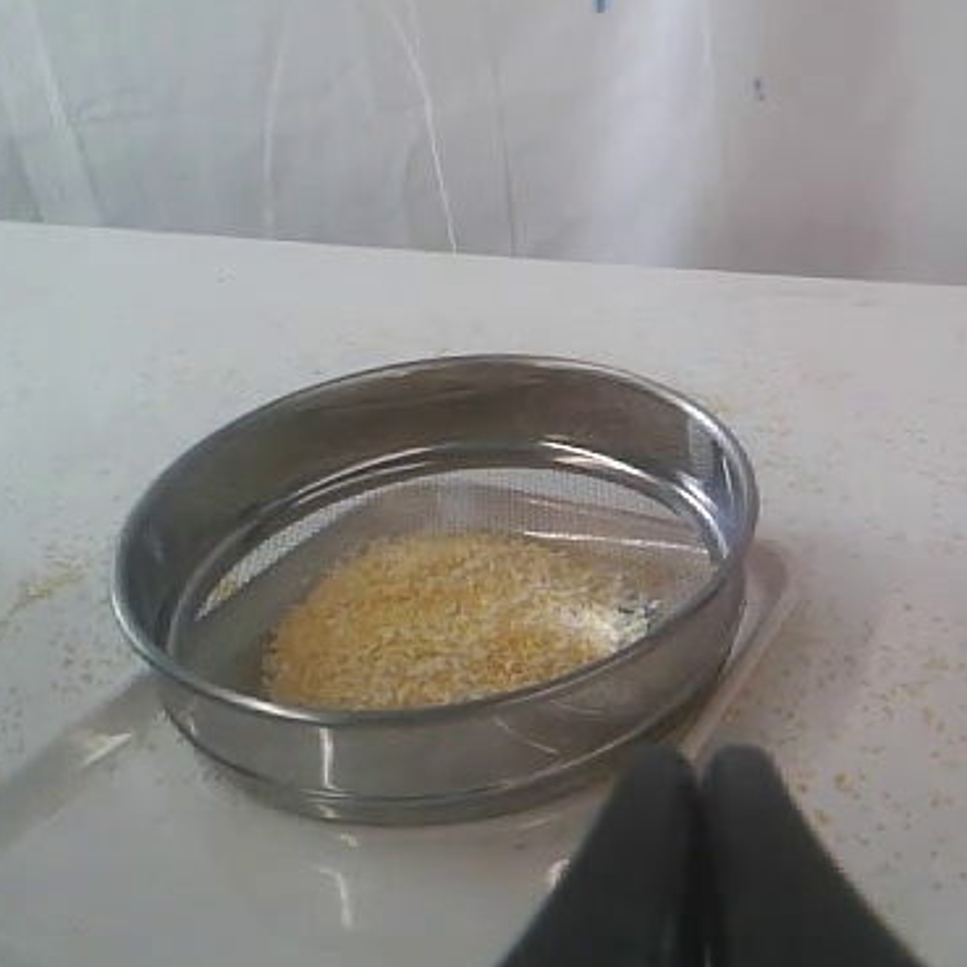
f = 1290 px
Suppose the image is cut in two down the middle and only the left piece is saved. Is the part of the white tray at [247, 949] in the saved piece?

Yes

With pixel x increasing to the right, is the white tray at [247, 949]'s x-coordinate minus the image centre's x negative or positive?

Negative

